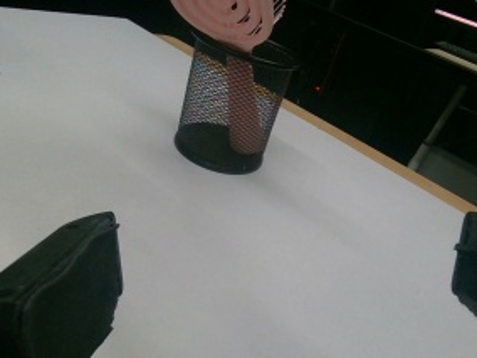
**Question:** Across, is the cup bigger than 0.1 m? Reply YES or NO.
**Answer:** NO

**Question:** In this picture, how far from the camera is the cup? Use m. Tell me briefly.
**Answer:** Measured from the camera, the cup is 0.268 m away.

